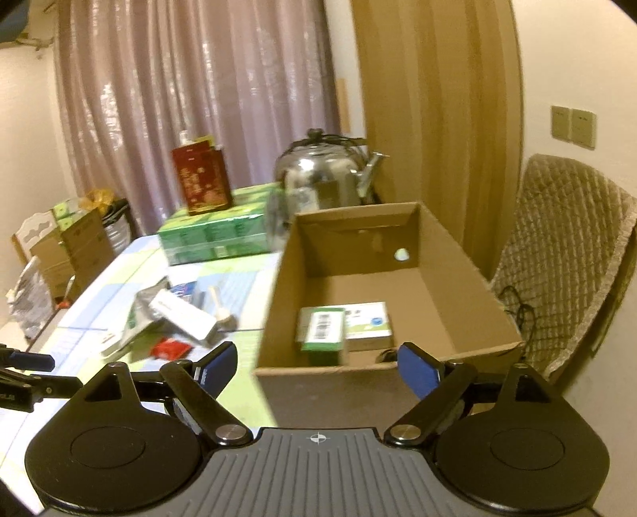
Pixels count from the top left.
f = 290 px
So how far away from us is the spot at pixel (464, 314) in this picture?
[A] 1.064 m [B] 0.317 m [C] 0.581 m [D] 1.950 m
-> B
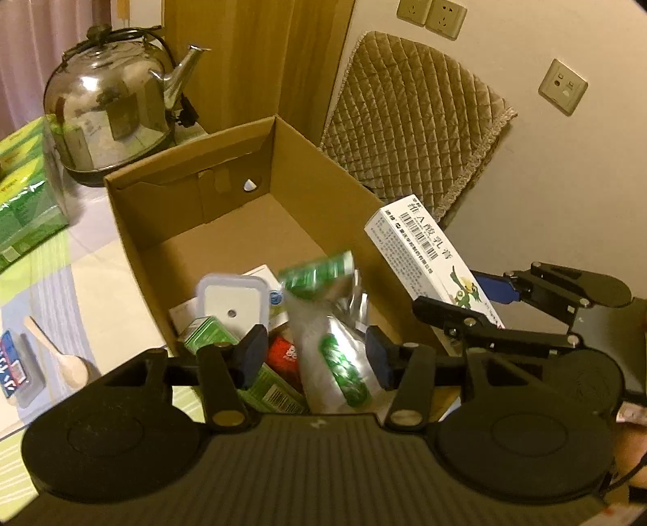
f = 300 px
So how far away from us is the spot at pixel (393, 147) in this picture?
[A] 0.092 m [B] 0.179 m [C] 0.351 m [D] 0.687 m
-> D
